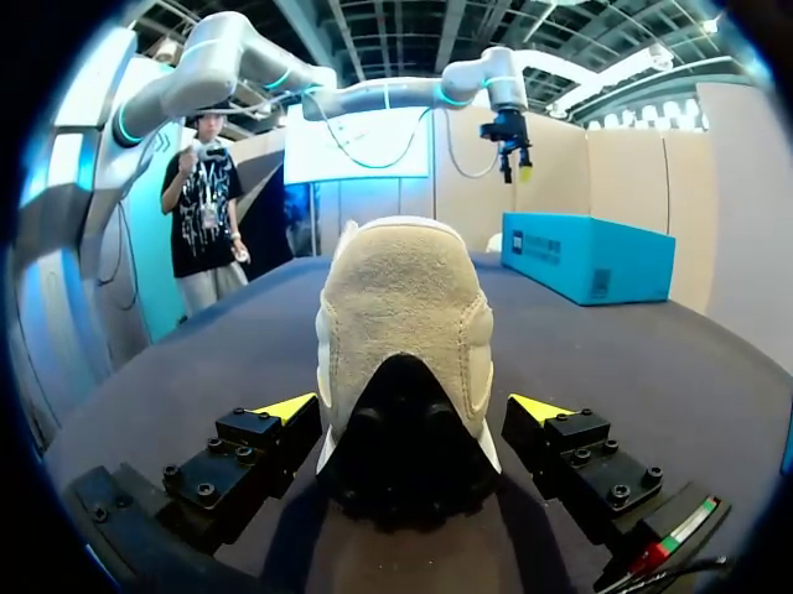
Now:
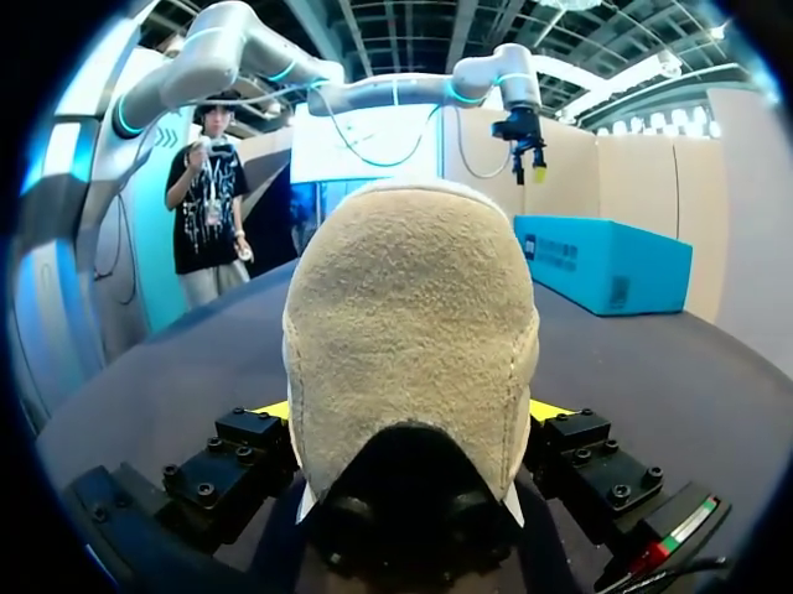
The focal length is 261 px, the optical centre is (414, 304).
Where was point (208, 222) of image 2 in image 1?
[205, 225]
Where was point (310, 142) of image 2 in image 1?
[302, 144]
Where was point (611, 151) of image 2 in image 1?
[601, 145]
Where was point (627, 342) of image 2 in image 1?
[607, 329]
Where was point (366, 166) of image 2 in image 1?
[358, 167]
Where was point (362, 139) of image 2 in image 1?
[353, 139]
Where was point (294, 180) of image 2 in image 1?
[287, 181]
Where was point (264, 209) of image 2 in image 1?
[259, 211]
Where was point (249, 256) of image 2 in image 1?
[246, 258]
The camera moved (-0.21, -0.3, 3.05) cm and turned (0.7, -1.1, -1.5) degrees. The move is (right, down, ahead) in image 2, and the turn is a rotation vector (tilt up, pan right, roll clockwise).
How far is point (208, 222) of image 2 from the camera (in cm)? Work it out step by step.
Same point in image 1: (205, 225)
Lens distortion: too large to triangulate
Estimated depth ≈ 89.9 cm
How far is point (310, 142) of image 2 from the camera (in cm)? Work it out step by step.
Same point in image 1: (302, 144)
Lens distortion: too large to triangulate
Estimated depth ≈ 151.2 cm
